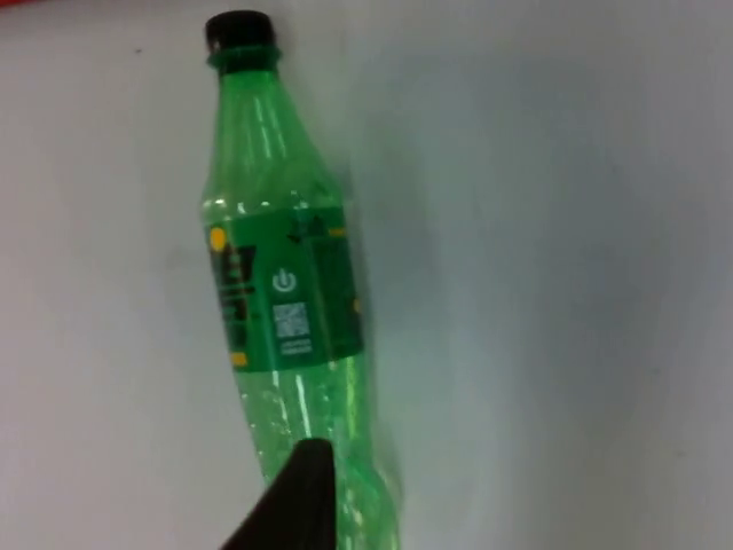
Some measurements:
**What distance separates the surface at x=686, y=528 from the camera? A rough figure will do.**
The camera is 31 cm from the surface at x=686, y=528.

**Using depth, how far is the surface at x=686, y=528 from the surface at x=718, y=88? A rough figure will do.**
19 cm or so.

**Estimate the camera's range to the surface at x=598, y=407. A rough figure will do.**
Depth: 31 cm.

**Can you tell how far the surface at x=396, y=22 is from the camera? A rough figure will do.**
The surface at x=396, y=22 sits about 32 cm away.

